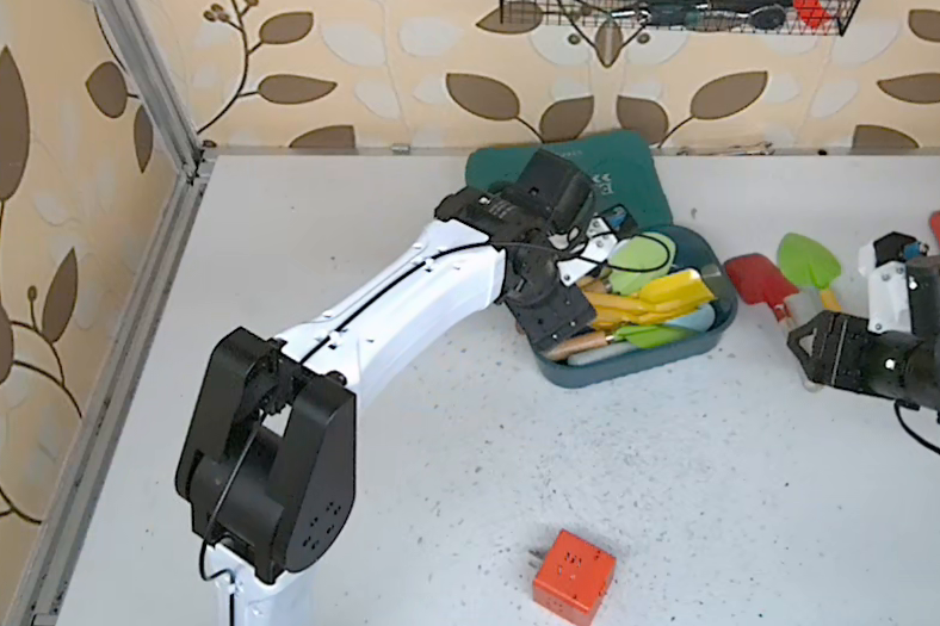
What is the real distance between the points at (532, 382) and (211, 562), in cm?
48.0
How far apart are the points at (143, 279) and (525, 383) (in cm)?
54.3
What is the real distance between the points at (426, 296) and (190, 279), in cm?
65.3
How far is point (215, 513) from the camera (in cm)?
52.4
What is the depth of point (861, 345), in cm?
77.2
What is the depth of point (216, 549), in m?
0.551
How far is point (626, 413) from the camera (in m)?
0.981
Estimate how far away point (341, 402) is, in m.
0.500
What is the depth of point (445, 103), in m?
1.197
